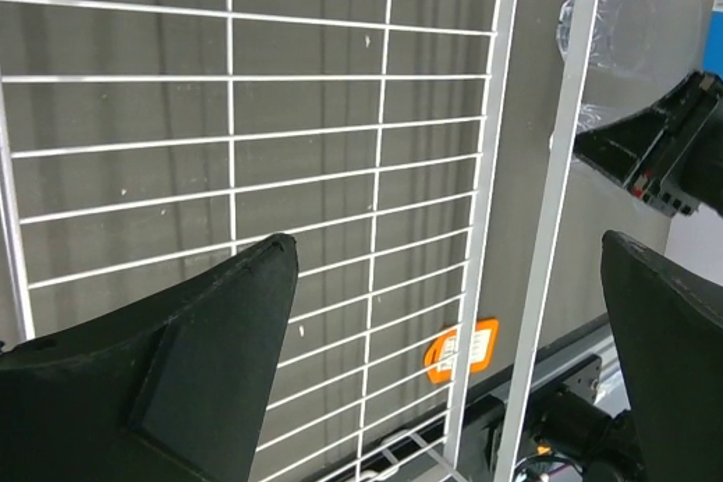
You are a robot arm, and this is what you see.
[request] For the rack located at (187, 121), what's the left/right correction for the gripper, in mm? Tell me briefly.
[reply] Should be 128 mm to the left.
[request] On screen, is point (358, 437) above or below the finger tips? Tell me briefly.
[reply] In the frame, point (358, 437) is below the finger tips.
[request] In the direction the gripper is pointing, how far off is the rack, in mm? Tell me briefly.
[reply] 108 mm from the fingertips.
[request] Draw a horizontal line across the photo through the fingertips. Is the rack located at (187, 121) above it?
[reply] Yes.
